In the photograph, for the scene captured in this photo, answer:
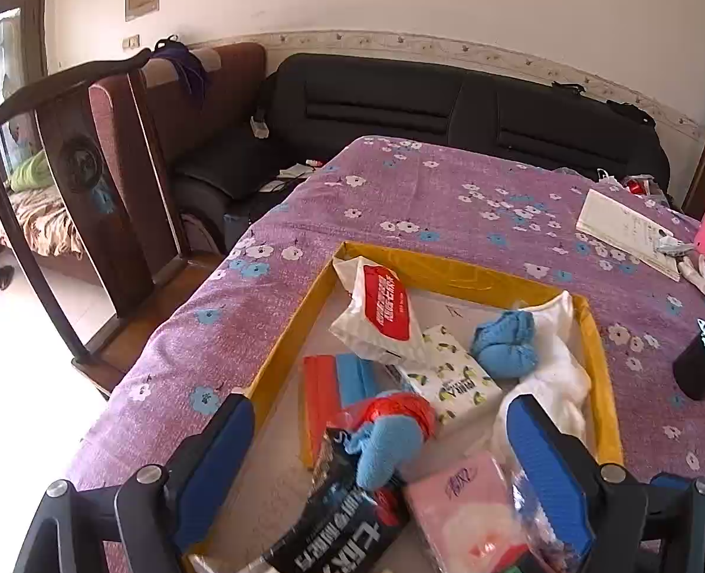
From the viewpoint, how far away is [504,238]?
1.390ft

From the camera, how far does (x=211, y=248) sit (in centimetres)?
128.6

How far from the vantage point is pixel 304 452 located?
20.4cm

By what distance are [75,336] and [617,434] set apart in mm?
809

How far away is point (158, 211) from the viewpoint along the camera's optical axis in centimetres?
117.4

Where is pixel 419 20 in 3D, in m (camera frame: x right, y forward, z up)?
(0.277, 1.312, 1.217)

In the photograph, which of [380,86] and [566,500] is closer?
[566,500]

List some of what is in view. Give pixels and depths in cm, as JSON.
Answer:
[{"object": "wooden chair", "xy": [88, 185], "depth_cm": 54.2}, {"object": "yellow tray", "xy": [463, 271], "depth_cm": 30.6}, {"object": "pink tissue pack", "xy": [463, 510], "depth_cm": 15.4}, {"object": "notebook", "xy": [628, 232], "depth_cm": 46.2}, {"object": "black packet", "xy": [336, 545], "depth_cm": 13.3}]

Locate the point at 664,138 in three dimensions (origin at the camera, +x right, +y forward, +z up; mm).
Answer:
(1563, 1218, 783)

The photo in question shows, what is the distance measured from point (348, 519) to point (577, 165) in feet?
5.154

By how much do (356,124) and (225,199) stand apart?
0.641 m

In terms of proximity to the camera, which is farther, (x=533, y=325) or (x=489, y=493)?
(x=533, y=325)

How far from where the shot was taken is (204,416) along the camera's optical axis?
8.76 inches

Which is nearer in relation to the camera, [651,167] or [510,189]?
[510,189]

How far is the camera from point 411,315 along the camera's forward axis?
26.4 centimetres

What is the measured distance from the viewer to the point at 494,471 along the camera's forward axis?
0.169m

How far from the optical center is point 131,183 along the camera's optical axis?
3.346ft

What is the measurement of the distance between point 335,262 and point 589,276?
30.9 centimetres
